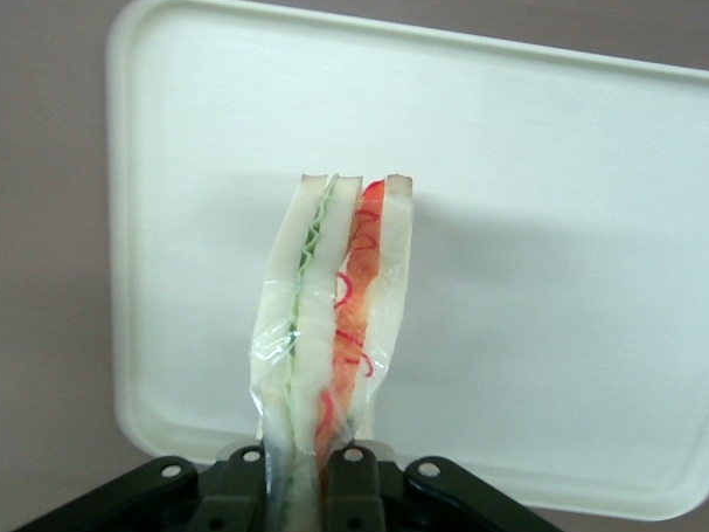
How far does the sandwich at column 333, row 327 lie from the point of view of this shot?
12.2cm
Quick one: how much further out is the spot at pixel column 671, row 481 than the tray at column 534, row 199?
5.1cm
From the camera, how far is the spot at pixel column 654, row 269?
25.6cm
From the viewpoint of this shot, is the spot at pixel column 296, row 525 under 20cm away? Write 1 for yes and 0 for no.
1
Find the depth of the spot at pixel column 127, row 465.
30.3cm
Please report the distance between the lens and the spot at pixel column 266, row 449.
11.6cm
